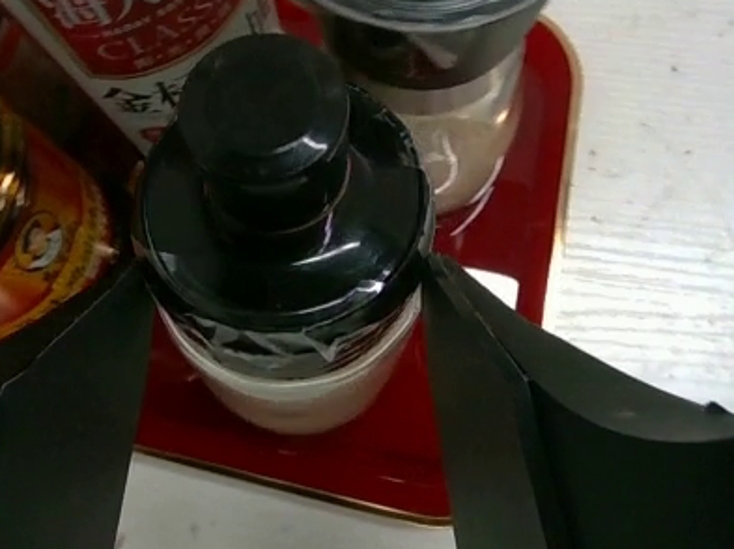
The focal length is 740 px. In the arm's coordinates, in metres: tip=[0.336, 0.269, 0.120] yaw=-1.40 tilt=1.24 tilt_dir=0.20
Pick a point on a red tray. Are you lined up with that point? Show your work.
Red tray: pixel (376, 464)
Going straight down, the gripper lands at: (286, 275)
Offset right in the image ≈ 0.012 m
Offset up in the image ≈ -0.037 m
Image right, in the arm's axes = (cos(yaw), sin(yaw)) = (cos(-1.40), sin(-1.40)) = (0.170, -0.985)
Image up, in the arm's axes = (-sin(yaw), cos(yaw)) = (0.985, 0.170)
Move = offset right · image right + offset up · image up = 0.012 · (0.170, -0.985) + (-0.037) · (0.985, 0.170) = (-0.034, -0.018) m
Goal = tip + move = (0.336, 0.269) + (-0.034, -0.018) = (0.302, 0.251) m
Distance to move = √((-0.034)² + (-0.018)²) = 0.038 m
Lined up (within 0.02 m)? 0.038 ≥ 0.02, so no
